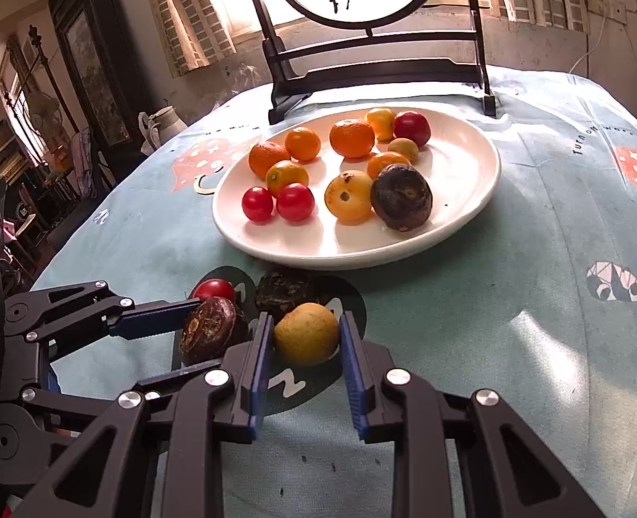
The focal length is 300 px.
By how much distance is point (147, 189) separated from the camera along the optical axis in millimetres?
384

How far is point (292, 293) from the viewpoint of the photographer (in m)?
0.18

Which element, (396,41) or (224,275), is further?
(396,41)

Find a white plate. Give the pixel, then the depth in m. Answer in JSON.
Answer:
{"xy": [471, 182], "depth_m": 0.213}

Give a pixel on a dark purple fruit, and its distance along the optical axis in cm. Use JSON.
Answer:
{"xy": [210, 327], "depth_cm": 13.5}

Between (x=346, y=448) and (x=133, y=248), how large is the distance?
30.6 cm

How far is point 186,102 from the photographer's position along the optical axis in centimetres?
128.0

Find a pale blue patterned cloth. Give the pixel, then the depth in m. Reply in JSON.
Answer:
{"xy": [554, 269], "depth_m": 0.150}

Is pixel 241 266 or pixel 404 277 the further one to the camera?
pixel 241 266

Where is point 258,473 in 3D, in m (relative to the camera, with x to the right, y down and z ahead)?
(-0.031, 0.115, 0.125)

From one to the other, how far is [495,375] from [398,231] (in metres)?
0.12

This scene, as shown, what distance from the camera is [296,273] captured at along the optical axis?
192 mm

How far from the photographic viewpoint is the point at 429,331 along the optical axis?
158mm

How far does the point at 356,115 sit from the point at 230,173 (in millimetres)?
170

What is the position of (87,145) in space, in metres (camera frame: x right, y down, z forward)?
(-1.464, -0.701, 1.356)

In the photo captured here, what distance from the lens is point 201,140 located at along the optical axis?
45.7 cm

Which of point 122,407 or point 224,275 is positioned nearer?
point 122,407

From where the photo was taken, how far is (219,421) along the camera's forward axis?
6.6cm

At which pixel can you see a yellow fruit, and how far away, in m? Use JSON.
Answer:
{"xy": [307, 334], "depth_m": 0.109}

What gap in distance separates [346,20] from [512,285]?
1.454ft

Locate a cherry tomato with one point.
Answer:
(213, 290)

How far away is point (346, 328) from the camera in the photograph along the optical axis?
0.11m
